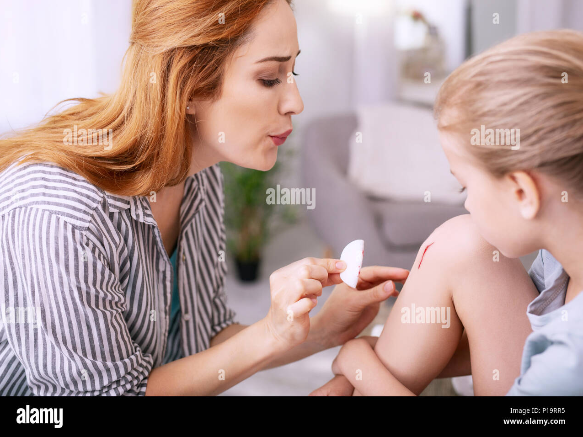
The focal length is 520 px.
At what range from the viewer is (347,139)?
2.75 metres

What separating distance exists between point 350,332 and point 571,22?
2633mm

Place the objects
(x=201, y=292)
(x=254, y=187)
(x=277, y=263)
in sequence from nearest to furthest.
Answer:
(x=201, y=292)
(x=254, y=187)
(x=277, y=263)

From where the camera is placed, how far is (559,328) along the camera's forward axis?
0.62 meters

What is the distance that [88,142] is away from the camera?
872mm

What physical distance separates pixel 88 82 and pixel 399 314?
185 centimetres

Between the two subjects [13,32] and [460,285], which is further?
[13,32]

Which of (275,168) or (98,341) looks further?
(275,168)

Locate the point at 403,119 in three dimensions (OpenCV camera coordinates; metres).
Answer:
(0.58, -0.51, 2.69)

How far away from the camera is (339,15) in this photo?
11.3 ft

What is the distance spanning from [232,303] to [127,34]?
1.34 m

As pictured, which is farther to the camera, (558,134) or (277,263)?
(277,263)

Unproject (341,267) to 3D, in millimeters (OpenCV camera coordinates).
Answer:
(79, 78, 820)

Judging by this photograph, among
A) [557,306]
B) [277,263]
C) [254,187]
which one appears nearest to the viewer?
[557,306]

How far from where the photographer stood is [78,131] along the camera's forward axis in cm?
90

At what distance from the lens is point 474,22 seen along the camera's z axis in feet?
9.81

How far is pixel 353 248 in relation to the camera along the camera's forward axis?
839mm

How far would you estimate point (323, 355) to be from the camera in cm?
208

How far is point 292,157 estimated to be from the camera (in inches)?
135

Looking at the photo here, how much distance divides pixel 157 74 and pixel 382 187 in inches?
71.4

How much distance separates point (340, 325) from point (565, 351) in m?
0.48

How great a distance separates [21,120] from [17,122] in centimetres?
2

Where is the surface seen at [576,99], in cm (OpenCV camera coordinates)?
(32, -13, 58)
